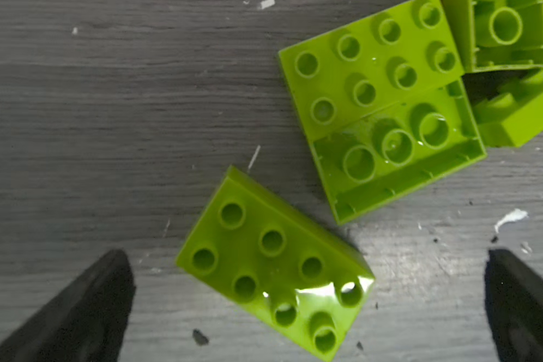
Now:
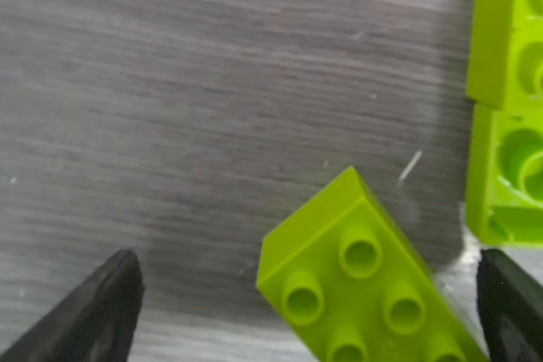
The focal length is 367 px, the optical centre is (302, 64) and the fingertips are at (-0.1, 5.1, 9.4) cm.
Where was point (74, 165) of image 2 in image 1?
[1, 203]
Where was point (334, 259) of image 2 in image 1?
[216, 222]
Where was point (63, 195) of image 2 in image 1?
out of view
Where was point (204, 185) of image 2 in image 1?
[104, 199]
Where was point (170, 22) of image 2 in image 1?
[68, 85]
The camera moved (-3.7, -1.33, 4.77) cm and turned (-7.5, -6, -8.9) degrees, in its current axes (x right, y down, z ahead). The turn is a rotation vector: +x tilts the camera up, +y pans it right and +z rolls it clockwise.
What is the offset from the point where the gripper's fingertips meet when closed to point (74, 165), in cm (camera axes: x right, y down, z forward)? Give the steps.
Match in image 1: (1, 203)
Lens distortion: small, but non-square pixels can throw off triangulation
Estimated depth ≈ 9.9 cm
Right of the camera = (x - centre x) × depth / focal length = (74 - 302) × 9.9 / 367 = -6.2 cm
Down from the camera = (y - centre y) × depth / focal length = (165 - 64) × 9.9 / 367 = 2.7 cm
Offset = (right, down, depth) - fingertips = (-6.2, 2.7, 9.9) - (-0.1, 5.1, 9.4) = (-6.1, -2.4, 0.5) cm
Between the fingers? no
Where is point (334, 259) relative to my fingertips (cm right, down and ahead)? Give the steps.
Match in image 1: (216, 222)
Lens distortion: small
With the camera's turn undone = (216, 222) rotated by (7.5, 6, 8.9) degrees = (240, 154)
Disparity in y = 154 - 259 = -105 px
Pixels from centre = 154 - 64 = 90 px
Depth = (focal length × move down - pixels from centre × move ahead) / disparity = (367 × (-1.33) - 90 × 4.77) / (-105) = (-488.11 - 429.3) / (-105) = -917.41 / (-105) = 8.7 cm
Right of the camera ≈ 0.8 cm
Down from the camera ≈ 4.3 cm
Offset = (right, down, depth) - fingertips = (0.8, 4.3, 8.7) - (-0.1, 5.1, 9.4) = (0.9, -0.8, -0.7) cm
Between the fingers? yes
